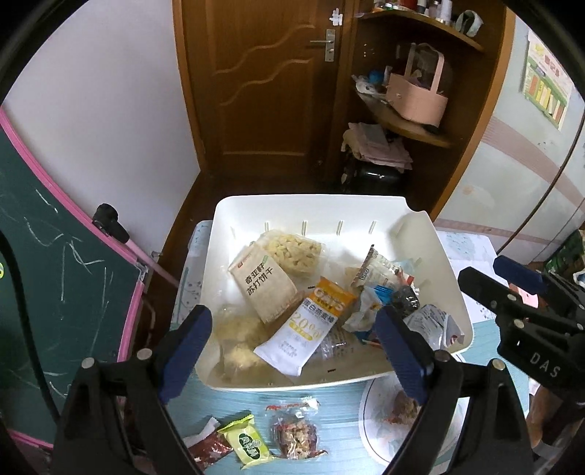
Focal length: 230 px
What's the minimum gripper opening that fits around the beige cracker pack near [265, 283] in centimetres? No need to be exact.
About 6 cm.

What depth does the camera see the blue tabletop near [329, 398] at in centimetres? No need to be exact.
About 23 cm.

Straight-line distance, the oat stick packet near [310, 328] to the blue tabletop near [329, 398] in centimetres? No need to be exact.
About 11 cm.

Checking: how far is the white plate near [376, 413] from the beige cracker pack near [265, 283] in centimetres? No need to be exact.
About 23 cm.

